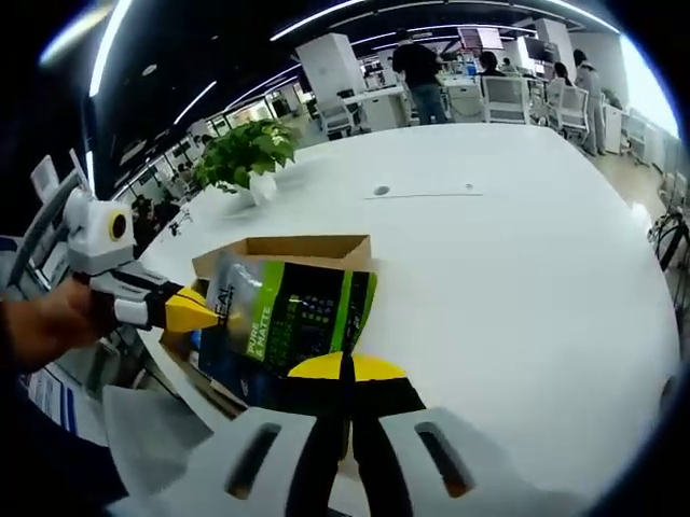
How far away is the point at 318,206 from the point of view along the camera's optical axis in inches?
23.34

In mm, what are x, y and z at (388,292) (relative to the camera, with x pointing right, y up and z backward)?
(63, -55, -327)

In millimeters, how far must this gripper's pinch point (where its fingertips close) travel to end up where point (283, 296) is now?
65

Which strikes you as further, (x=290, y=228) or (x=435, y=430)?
(x=290, y=228)

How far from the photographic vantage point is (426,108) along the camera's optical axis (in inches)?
83.65

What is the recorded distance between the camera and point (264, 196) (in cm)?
75.9

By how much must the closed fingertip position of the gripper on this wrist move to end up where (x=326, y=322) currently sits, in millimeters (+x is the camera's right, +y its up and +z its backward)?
(-23, 14, -6)

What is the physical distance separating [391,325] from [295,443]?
0.848ft

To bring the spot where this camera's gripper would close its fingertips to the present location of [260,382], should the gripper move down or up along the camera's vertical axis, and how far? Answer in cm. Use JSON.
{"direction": "down", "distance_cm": 3.9}

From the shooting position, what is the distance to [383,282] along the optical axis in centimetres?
34.3

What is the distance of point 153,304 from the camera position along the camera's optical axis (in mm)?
132

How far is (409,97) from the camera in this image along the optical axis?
240.9 centimetres

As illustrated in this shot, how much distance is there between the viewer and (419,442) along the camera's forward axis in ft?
0.143

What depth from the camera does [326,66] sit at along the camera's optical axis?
3.963 metres

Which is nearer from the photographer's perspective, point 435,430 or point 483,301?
point 435,430

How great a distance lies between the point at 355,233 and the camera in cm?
45.6

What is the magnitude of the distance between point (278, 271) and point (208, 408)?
31.9 centimetres

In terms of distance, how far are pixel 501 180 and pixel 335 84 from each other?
545.3 centimetres

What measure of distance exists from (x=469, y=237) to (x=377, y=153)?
20.77 inches

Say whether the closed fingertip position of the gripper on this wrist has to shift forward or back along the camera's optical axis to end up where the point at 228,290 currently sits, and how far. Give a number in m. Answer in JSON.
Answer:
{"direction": "forward", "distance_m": 0.046}

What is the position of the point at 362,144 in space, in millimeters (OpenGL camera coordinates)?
(71, 463, -875)

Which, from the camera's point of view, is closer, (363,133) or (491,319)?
(491,319)

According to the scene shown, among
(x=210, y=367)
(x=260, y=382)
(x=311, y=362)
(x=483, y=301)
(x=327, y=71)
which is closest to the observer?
(x=311, y=362)

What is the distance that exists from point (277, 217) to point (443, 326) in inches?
21.01

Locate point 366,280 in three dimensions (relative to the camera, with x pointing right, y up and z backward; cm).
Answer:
(1.2, -1.5, -13.5)

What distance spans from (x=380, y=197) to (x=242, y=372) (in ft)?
1.537

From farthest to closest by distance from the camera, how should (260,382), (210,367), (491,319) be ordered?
(491,319), (210,367), (260,382)
